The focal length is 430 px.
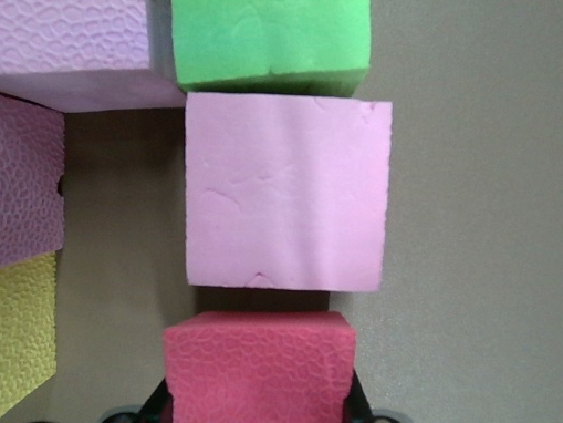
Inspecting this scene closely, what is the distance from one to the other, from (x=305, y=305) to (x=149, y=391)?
84 mm

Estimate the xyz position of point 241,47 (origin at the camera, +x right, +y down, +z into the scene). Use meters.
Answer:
(-0.012, -0.049, 0.130)

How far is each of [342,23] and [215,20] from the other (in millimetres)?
37

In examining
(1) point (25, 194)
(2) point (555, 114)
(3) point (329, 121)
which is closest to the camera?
(3) point (329, 121)

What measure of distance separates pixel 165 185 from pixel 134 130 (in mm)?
27

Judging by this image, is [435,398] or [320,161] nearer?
[320,161]

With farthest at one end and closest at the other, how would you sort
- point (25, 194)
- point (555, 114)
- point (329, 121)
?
point (555, 114), point (25, 194), point (329, 121)

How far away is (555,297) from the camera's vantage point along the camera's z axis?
192 millimetres

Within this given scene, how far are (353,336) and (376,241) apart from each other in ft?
0.099

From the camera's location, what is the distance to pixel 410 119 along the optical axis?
0.618ft

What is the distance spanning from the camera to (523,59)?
7.33 inches

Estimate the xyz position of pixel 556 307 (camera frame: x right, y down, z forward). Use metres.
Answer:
(0.128, 0.044, 0.193)

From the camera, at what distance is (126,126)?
0.625 feet

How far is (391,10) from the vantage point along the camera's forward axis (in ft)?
0.609

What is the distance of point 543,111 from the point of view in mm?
187

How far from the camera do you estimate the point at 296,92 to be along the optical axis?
0.145 meters

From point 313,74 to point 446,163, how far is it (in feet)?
0.287

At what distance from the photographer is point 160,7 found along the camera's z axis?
13.4 cm

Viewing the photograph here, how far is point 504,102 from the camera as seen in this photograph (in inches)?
7.38

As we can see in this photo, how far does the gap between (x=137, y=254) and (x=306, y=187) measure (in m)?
0.099

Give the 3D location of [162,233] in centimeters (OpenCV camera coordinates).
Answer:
(-5.3, 1.0, 19.3)

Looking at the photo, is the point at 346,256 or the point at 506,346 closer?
the point at 346,256

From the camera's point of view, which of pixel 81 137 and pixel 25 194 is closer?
pixel 25 194
